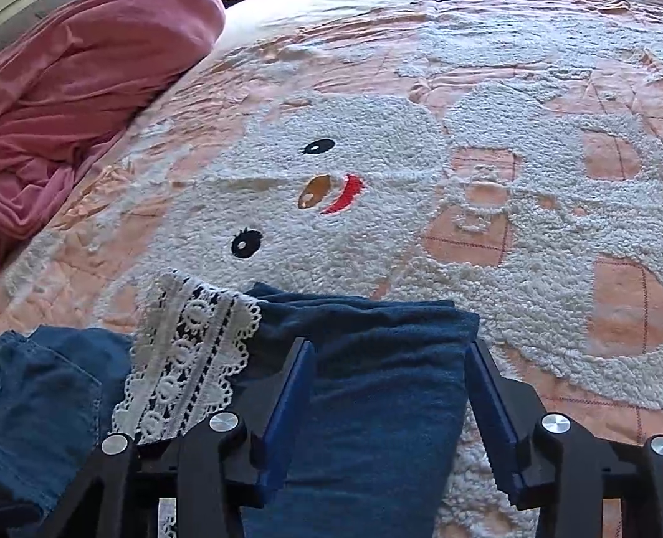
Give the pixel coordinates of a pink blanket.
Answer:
(38, 107)

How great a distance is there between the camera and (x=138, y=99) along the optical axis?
28.24 inches

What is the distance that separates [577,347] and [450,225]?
0.331ft

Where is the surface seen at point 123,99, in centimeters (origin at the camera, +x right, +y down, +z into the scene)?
(-46.6, -35.2, 68.2)

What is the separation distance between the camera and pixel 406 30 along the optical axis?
47.7 cm

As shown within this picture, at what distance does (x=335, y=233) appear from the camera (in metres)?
0.240

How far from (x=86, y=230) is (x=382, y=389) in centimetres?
43.3

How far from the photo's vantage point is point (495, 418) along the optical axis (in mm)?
79

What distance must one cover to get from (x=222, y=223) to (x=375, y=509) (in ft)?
0.803

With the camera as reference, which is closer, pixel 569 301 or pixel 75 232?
pixel 569 301

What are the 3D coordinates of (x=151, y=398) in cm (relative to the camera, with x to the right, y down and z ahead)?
(-9.0, 6.3, 16.7)

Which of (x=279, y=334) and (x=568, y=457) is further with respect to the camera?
(x=279, y=334)

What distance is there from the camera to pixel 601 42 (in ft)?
1.003

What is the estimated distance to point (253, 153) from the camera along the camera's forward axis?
0.362 metres

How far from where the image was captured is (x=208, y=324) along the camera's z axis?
17.9cm

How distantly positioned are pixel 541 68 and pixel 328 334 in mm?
337

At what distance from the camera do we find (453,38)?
1.341 feet

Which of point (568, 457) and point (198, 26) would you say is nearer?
point (568, 457)
